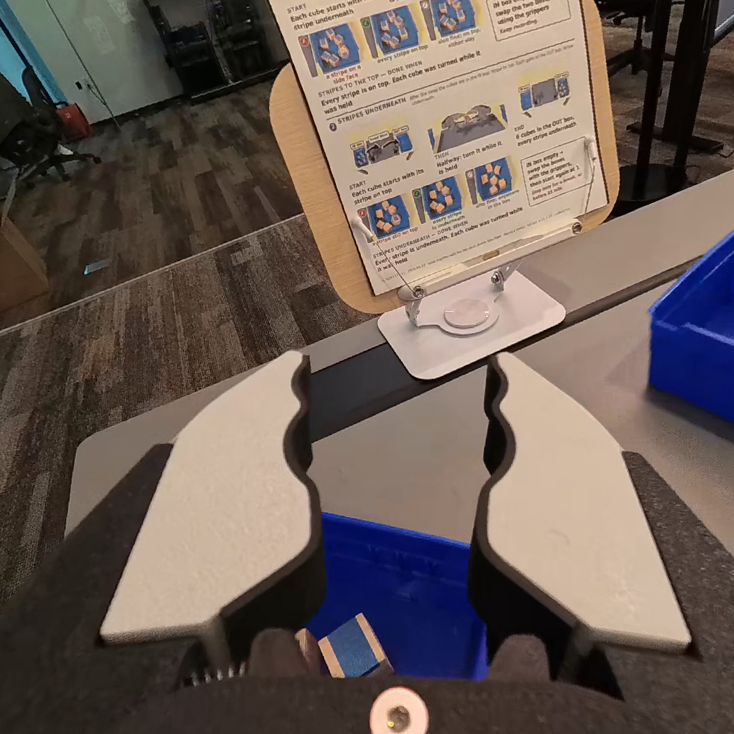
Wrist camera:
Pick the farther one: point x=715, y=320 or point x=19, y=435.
point x=19, y=435

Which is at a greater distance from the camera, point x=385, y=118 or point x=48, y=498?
point x=48, y=498

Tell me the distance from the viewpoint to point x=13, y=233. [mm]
3038 millimetres

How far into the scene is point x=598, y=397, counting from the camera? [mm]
503 millimetres

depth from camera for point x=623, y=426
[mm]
469 millimetres

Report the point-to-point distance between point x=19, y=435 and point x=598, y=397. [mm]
2206 millimetres

